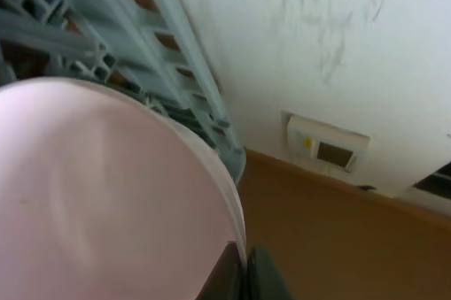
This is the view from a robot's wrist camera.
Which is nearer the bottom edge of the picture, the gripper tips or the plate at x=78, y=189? the gripper tips
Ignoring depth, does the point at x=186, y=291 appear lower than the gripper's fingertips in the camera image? yes
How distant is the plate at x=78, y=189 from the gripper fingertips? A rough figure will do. 9 centimeters
